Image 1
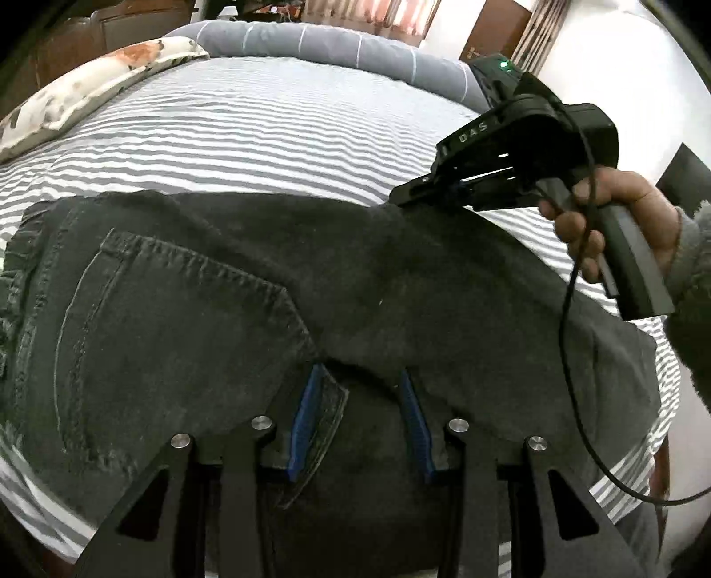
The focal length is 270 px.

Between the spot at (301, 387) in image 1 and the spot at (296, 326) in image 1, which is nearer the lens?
the spot at (301, 387) in image 1
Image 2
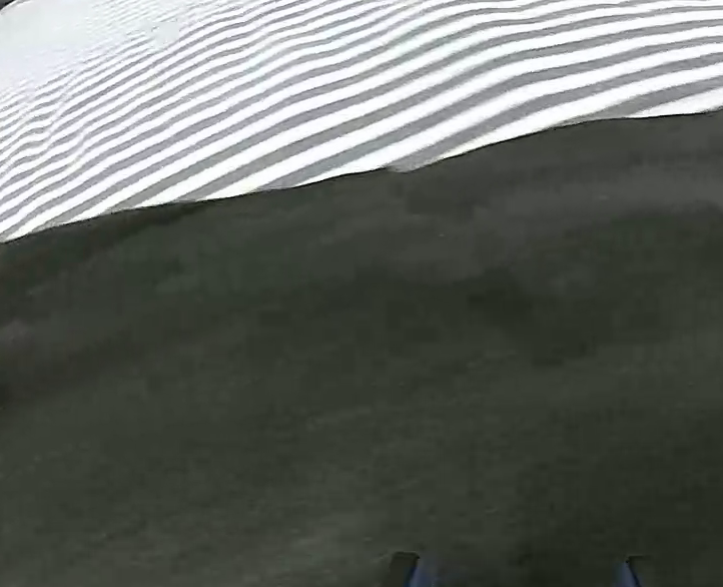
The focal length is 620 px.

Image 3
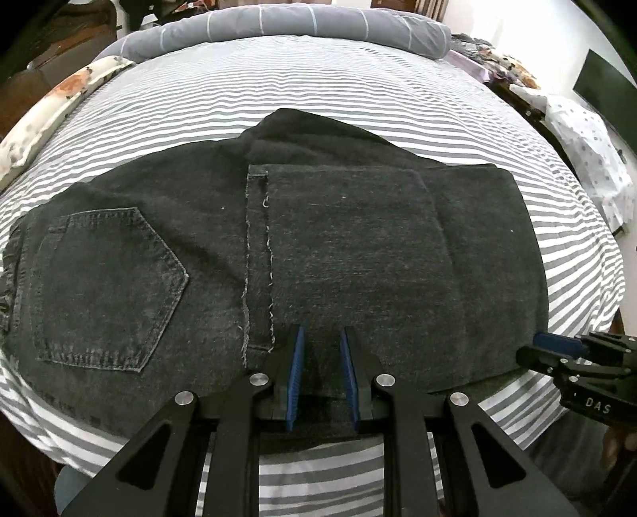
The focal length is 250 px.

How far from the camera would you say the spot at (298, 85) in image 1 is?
0.372m
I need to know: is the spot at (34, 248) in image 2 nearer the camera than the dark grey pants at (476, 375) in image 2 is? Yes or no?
no
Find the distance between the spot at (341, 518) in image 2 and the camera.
0.159m
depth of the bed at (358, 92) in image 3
0.287m
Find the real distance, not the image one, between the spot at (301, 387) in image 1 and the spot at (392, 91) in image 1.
0.694m
